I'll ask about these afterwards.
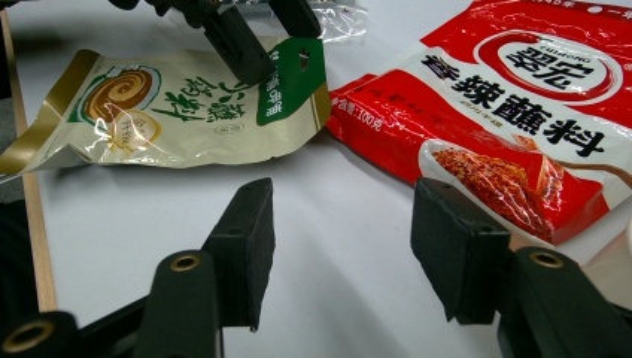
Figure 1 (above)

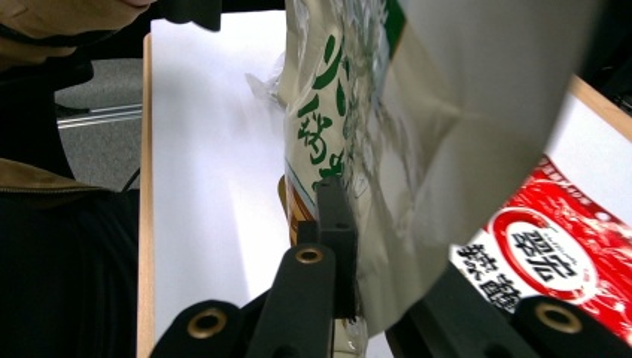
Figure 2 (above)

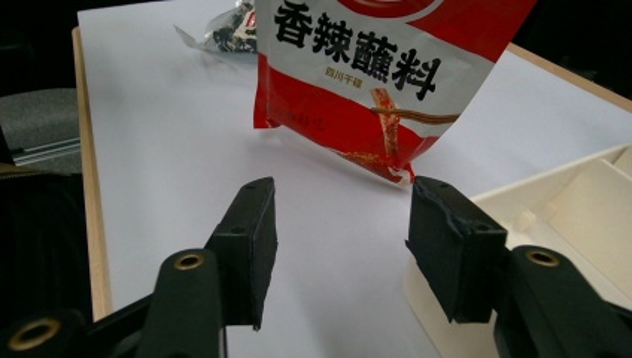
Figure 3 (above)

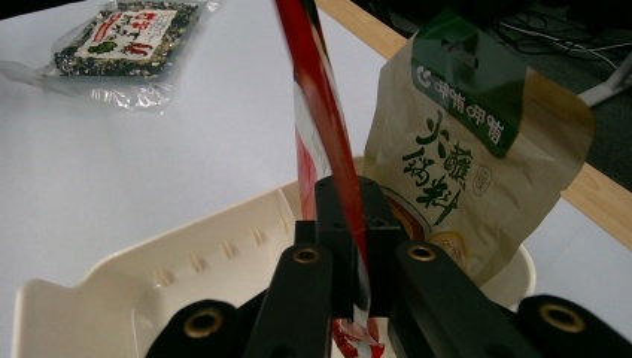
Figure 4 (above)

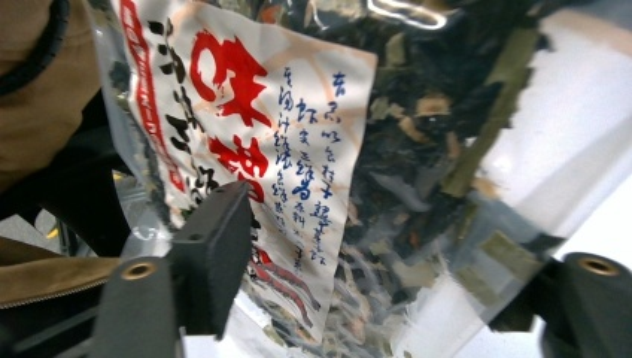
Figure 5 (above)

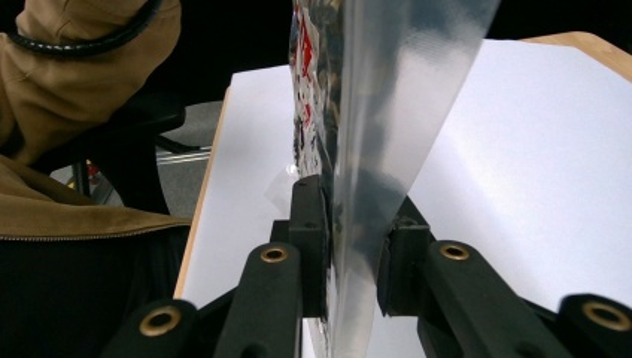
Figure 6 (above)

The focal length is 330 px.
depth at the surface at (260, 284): 62 mm
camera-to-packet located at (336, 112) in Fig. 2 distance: 111 mm
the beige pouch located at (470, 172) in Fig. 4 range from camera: 163 mm
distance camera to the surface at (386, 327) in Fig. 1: 125 mm
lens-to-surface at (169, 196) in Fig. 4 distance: 300 mm
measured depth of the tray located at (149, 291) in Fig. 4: 239 mm
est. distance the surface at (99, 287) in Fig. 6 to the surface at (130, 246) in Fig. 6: 65 mm
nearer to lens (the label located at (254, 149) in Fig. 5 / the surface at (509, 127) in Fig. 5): the surface at (509, 127) in Fig. 5
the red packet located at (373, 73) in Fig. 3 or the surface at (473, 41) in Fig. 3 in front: the surface at (473, 41) in Fig. 3
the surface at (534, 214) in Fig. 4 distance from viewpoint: 129 mm
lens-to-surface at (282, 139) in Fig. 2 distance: 333 mm
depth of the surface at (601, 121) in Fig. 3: 334 mm
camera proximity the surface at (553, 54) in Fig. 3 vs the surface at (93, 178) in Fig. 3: the surface at (93, 178) in Fig. 3
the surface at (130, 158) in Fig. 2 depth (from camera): 1141 mm
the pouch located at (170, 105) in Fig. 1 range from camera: 198 mm
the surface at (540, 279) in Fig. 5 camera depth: 72 mm
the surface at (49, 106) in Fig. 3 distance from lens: 1372 mm
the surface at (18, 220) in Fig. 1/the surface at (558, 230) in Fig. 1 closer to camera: the surface at (558, 230) in Fig. 1
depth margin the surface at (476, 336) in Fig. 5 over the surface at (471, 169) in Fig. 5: 117 mm
